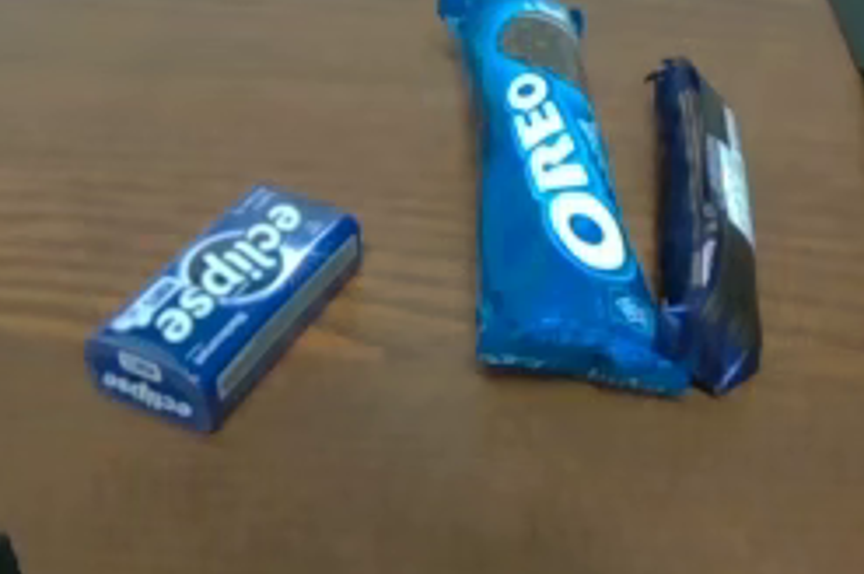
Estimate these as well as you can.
The segment joining the small blue Eclipse gum packet seen at (194, 337) and the blue Oreo packet seen at (568, 313) has a length of 98 mm.
The distance from the camera to the small blue Eclipse gum packet seen at (194, 337) is 296 mm.
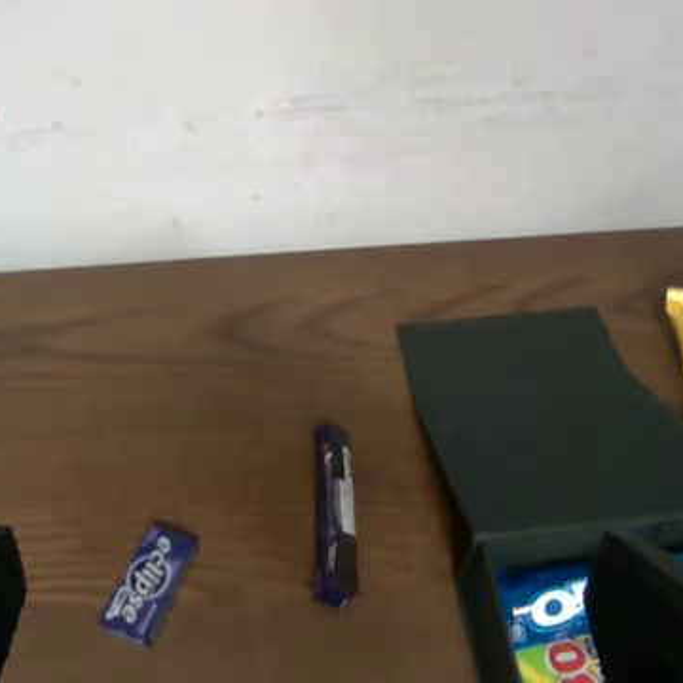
The distance from the camera to the small blue Eclipse gum packet seen at (145, 596) is 429 mm.
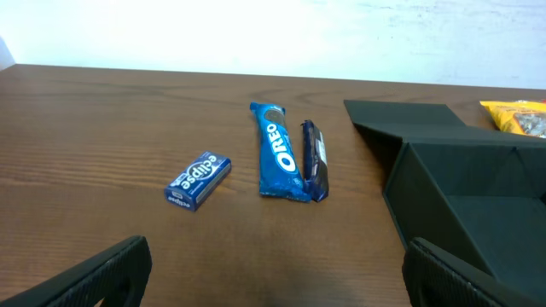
The distance from the camera to the blue Oreo packet seen at (281, 182) is 300 mm.
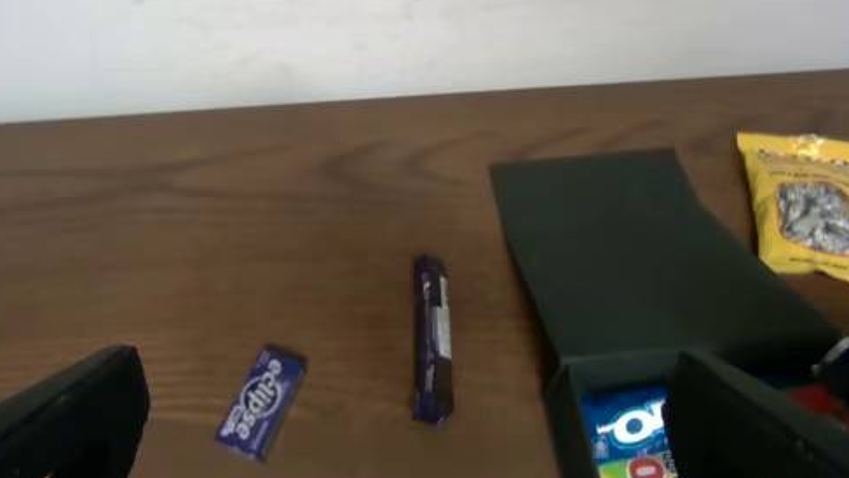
The distance from the camera to the small blue Eclipse gum packet seen at (258, 410) is 430 mm.
